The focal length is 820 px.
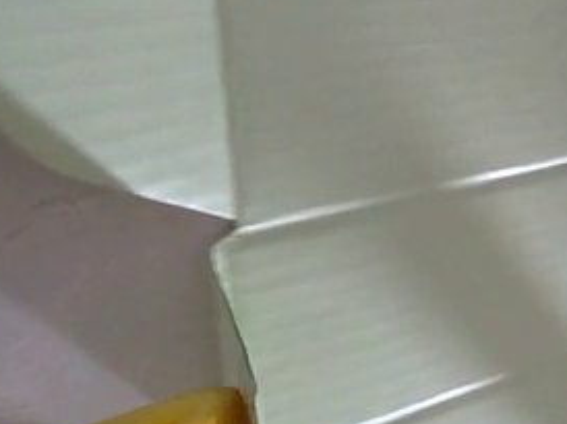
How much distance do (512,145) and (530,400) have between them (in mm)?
52

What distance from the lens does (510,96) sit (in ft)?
0.464

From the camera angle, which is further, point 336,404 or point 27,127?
point 336,404

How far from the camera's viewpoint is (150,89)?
11.9 centimetres

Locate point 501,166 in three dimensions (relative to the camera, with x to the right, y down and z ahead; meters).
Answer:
(0.040, -0.008, 0.144)

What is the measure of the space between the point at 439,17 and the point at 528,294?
57 millimetres

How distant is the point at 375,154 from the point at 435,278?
2.6 cm

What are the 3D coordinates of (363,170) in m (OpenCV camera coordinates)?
(0.013, -0.007, 0.134)

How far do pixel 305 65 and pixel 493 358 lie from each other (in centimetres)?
6.8

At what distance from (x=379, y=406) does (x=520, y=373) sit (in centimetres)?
3.1

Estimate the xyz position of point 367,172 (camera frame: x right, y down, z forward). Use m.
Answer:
(0.014, -0.007, 0.134)

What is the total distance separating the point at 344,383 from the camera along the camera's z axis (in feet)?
0.464

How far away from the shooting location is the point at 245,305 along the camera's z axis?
0.131 meters

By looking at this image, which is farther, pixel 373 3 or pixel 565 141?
pixel 565 141

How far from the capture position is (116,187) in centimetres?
12.0

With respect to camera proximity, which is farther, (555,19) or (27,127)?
(555,19)

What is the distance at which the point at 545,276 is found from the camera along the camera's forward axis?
15.3cm

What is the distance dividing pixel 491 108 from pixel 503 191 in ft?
0.052

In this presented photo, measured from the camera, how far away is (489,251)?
14.7 cm

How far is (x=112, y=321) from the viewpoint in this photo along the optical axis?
124 millimetres

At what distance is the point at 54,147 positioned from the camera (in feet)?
0.380
